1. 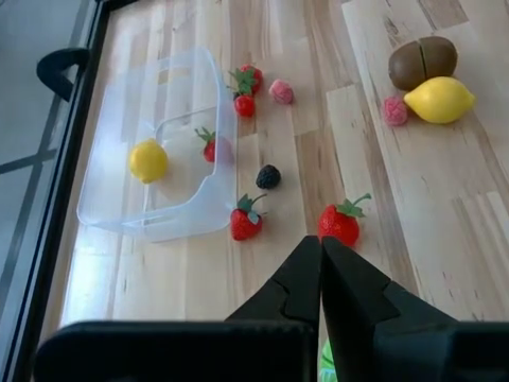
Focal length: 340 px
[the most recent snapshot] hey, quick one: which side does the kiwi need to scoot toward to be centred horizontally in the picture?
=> left
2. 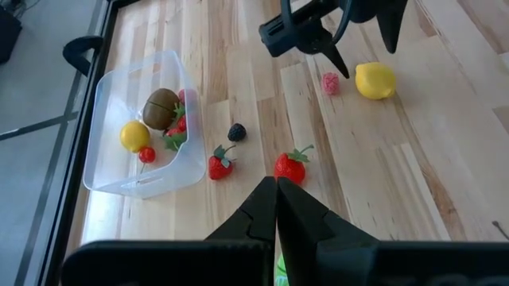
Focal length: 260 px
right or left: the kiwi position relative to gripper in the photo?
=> left
